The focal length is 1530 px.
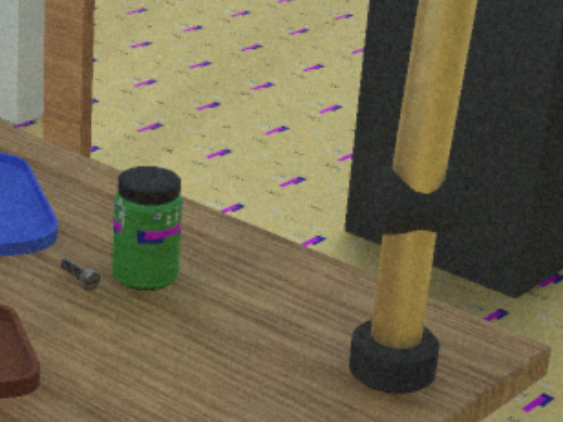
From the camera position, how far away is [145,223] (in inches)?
51.95

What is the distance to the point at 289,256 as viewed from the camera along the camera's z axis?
1439 mm

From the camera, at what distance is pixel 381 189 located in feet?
3.87

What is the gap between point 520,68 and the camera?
9.645 ft

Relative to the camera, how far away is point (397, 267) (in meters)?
1.20

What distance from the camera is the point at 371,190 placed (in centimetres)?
119.8
